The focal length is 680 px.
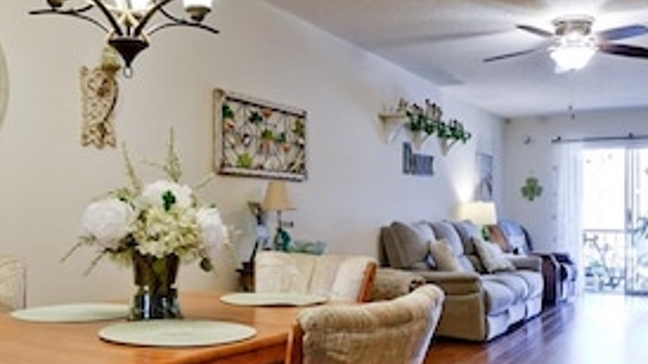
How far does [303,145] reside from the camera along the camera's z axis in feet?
16.3

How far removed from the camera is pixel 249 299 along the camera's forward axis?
2539 mm

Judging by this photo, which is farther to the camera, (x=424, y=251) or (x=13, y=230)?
(x=424, y=251)

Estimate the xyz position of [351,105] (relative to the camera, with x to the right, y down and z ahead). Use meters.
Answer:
(0.24, -0.63, 5.64)

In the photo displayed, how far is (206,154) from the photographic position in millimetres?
4081

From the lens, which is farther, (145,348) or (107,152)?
(107,152)

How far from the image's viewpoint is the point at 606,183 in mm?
9217

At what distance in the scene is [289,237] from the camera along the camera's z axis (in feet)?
14.9

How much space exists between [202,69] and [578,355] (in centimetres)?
338

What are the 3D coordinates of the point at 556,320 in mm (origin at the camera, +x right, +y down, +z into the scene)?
(2340, 1387, 6608)

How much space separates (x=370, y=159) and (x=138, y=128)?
2677 millimetres

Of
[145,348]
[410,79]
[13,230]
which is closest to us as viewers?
[145,348]

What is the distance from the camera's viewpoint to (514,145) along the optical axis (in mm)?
9809

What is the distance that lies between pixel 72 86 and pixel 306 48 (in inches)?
84.3

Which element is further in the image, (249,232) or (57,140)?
(249,232)

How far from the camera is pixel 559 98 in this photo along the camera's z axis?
8.04 meters

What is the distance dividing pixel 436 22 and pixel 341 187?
58.4 inches

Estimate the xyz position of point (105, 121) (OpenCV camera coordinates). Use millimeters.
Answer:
(-1049, -287, 3400)

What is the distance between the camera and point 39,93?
311cm

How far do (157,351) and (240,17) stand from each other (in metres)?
3.09

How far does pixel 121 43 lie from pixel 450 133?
5468 millimetres

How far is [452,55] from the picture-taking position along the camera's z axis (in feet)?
19.2

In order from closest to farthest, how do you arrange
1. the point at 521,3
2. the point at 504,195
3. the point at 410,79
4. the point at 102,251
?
the point at 102,251, the point at 521,3, the point at 410,79, the point at 504,195
